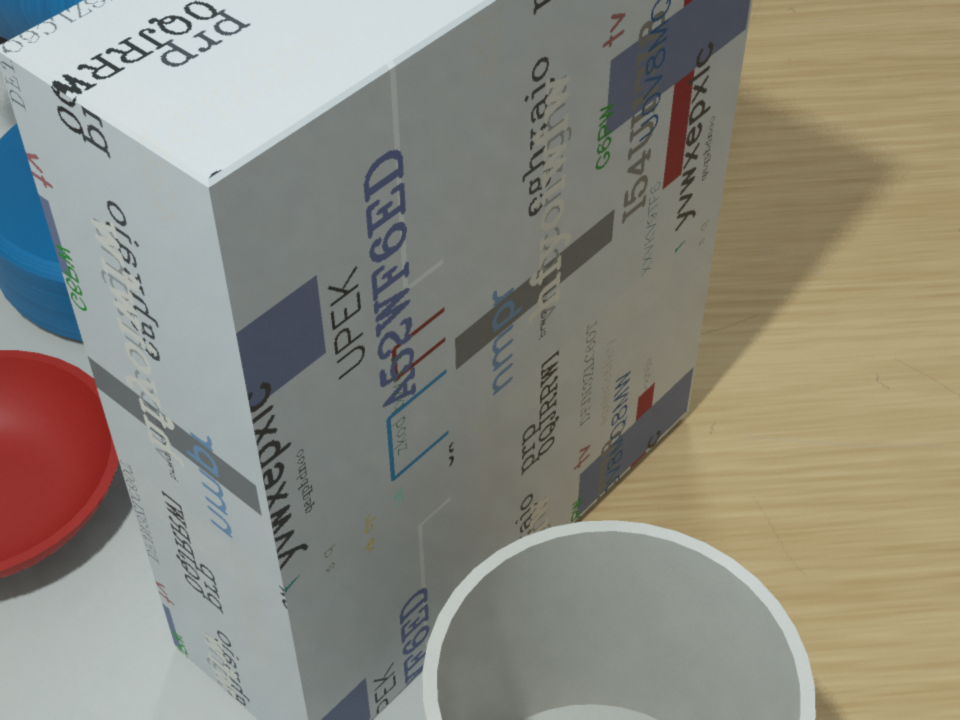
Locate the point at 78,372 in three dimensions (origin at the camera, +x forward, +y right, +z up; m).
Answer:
(0.443, -0.123, -0.004)

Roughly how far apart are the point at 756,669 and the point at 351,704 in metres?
0.106

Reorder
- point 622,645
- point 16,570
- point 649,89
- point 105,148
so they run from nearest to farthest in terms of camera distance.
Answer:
1. point 105,148
2. point 649,89
3. point 622,645
4. point 16,570

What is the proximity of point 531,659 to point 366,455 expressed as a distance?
82 millimetres

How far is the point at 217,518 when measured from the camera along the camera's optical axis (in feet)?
1.041

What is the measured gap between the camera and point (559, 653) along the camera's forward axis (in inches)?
14.37

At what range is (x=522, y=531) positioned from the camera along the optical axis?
403 mm

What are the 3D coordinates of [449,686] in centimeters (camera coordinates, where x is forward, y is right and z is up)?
(32.8, -0.7, -7.4)

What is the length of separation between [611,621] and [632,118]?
0.402 ft

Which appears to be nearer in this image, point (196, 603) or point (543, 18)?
point (543, 18)

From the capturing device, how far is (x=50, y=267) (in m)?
0.459

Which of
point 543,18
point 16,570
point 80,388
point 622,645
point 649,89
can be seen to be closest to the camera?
point 543,18

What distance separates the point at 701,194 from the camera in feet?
1.254

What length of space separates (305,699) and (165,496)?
6.1cm

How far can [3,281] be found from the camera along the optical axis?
48.2 cm

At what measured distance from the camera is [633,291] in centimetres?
37.9

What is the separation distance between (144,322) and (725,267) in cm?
27.6

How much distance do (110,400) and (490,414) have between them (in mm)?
90

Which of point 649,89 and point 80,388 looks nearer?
point 649,89

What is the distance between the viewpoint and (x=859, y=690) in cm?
39.6

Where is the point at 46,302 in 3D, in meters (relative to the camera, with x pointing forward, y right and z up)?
(0.469, -0.141, 0.019)

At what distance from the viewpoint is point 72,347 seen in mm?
481
